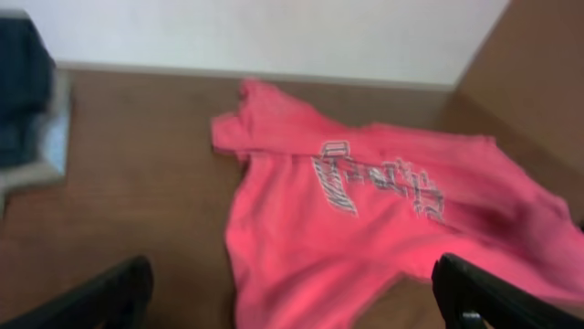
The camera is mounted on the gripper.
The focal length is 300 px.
With respect to the gripper, is the cloth at column 366, row 199 located on the left or on the right?
Right.
Along the gripper's forward direction, how far do the fingertips have left to the cloth at column 366, row 199? Use millimetres.
295mm.
